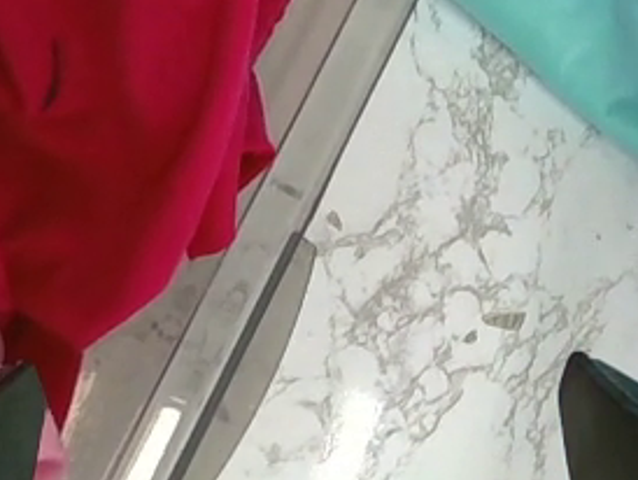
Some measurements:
Say which is more distant from the camera: the spot at pixel x=296, y=75 or the spot at pixel x=278, y=3. spot at pixel x=296, y=75
Give an estimate of the distance between the spot at pixel x=54, y=378 and the spot at pixel x=119, y=36. Use millimeters. Leave out the unit. 108
The spot at pixel x=54, y=378 — depth? Use millimeters. Leave out the unit. 269
How far off is the spot at pixel x=147, y=189 from whoever took this picture? Use millimeters. Leave out the unit. 240
